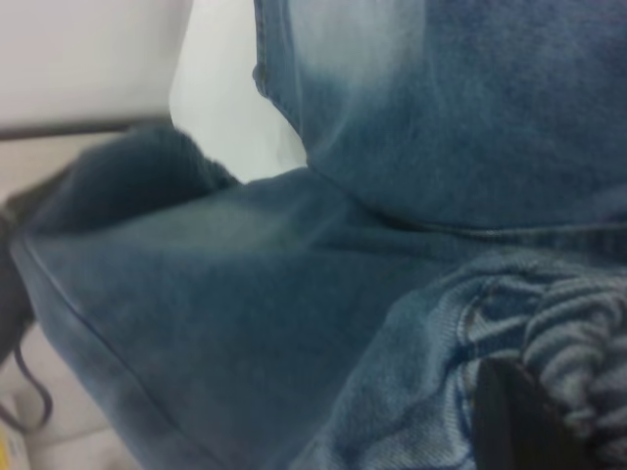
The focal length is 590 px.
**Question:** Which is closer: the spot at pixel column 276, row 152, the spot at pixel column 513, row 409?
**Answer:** the spot at pixel column 513, row 409

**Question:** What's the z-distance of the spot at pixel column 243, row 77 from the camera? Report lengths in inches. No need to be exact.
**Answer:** 24 inches

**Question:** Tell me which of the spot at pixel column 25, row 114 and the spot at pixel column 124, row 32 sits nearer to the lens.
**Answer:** the spot at pixel column 124, row 32

